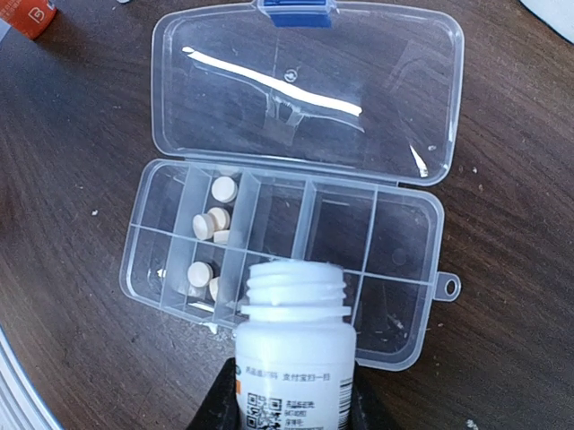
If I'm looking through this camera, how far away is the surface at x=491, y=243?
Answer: Roughly 10.7 centimeters.
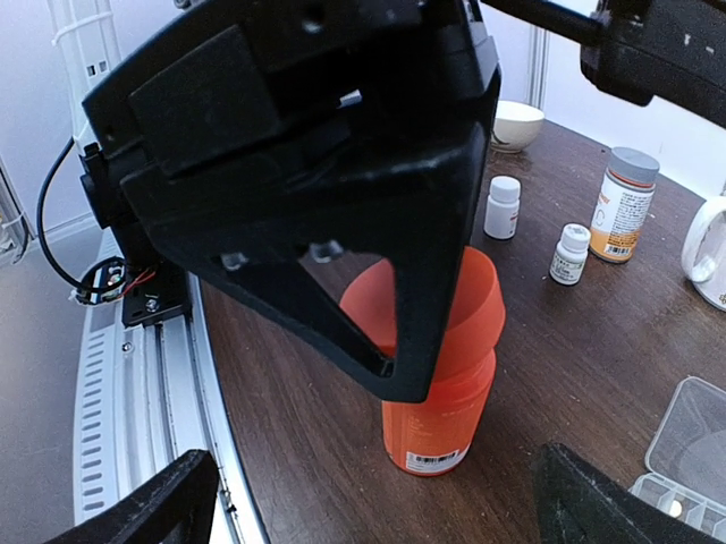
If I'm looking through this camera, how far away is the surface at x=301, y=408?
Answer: Roughly 24.2 centimeters.
